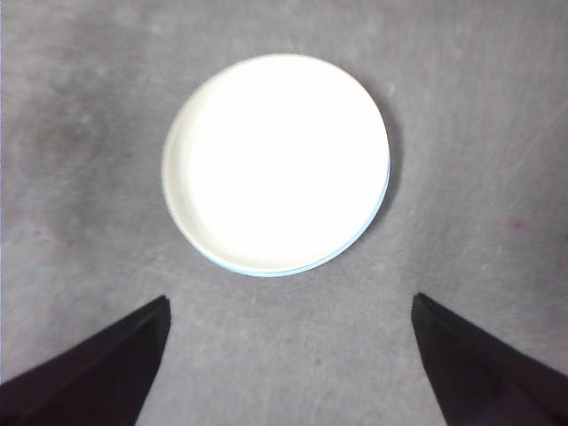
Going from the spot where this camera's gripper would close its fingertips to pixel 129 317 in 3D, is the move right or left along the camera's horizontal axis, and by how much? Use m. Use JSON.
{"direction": "left", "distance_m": 0.044}

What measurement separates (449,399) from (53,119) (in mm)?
497

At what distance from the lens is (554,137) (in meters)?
0.343

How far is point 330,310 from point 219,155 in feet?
0.599

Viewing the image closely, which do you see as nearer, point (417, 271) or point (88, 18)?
point (417, 271)

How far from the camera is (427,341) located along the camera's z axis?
0.361ft

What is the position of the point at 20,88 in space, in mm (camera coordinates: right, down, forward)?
(-327, -150, 485)

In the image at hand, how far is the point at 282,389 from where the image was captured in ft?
1.049

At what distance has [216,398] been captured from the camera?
1.075 feet

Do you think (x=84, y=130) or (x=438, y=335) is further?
(x=84, y=130)

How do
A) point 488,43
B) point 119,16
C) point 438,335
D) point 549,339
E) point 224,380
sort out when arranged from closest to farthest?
1. point 438,335
2. point 549,339
3. point 224,380
4. point 488,43
5. point 119,16

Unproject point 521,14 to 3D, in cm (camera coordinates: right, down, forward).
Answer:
(22.3, -19.1, 38.7)

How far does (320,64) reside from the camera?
0.387 metres

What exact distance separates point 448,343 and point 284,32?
41.3 cm

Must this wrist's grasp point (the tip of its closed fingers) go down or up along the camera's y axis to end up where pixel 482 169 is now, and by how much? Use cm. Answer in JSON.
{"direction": "up", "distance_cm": 6.6}

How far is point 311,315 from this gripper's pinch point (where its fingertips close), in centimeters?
21.9

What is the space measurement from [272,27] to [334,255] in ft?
0.894

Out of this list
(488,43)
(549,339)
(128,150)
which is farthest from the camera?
(128,150)

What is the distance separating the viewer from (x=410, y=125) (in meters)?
0.374

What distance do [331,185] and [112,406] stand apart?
11.55 inches

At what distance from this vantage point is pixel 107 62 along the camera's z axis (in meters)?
0.472

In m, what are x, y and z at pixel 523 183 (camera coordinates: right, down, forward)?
(0.194, -0.024, 0.336)

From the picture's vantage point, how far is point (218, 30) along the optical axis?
18.03 inches

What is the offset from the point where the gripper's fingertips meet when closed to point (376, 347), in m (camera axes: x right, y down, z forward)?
(0.066, 0.077, 0.193)

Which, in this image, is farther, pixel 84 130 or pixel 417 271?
pixel 84 130

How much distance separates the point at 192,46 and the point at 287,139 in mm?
174

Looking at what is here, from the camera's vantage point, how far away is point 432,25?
0.404 metres
